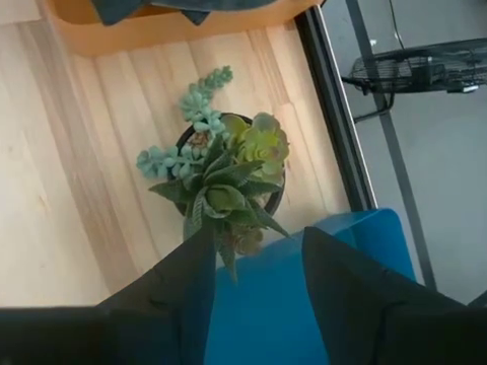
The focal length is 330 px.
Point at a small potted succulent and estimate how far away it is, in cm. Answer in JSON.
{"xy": [220, 167], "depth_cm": 22.3}
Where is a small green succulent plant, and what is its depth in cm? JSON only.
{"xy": [259, 140], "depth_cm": 25.2}
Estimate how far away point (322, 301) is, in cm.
8.9
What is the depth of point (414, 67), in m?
1.176
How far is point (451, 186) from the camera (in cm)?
171.1
